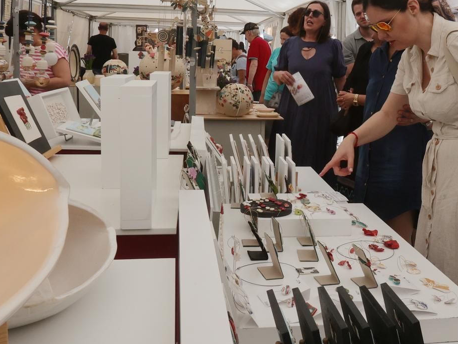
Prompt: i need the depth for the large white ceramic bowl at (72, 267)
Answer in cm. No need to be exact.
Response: 99 centimeters

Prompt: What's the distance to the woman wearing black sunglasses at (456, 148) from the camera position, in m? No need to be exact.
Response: 1.84 meters

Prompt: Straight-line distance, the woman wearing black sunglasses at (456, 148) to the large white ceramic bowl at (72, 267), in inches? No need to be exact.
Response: 54 inches

